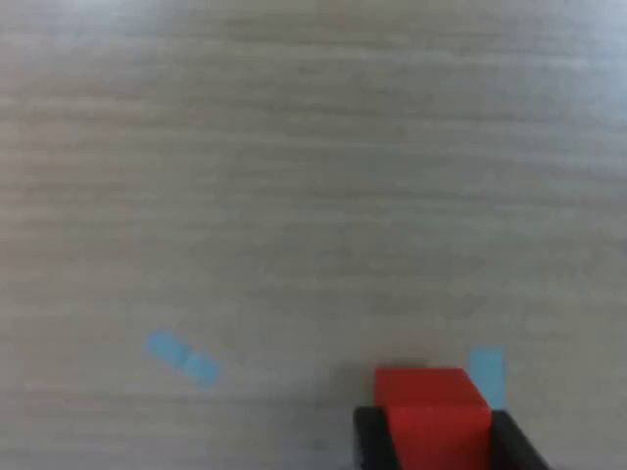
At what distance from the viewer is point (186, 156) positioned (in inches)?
6.61

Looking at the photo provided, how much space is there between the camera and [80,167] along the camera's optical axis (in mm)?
168

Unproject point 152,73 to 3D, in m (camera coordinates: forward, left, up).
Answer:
(0.163, 0.043, 0.044)

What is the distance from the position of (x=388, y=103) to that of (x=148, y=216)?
7.5 cm

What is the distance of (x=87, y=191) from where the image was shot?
16.9cm

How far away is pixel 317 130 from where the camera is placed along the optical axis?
0.549 ft

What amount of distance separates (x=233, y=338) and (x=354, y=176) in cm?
6.0

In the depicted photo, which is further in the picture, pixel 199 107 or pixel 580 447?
pixel 580 447

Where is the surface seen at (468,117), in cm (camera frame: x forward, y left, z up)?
(16.8, -4.4, 3.4)

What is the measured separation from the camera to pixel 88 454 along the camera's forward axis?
18.7cm

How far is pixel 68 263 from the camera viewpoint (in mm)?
174

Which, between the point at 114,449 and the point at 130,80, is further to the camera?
the point at 114,449

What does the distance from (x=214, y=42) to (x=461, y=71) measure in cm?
6.8

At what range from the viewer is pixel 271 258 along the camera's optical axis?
175 mm

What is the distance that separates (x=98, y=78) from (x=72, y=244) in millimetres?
47

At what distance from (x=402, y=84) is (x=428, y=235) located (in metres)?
0.044

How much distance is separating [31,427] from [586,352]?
0.171 m

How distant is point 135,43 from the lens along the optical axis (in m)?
0.161

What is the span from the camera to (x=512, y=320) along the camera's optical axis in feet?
0.598

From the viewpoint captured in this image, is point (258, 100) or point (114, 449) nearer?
point (258, 100)

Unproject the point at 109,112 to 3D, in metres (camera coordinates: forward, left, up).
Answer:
(0.164, 0.055, 0.034)
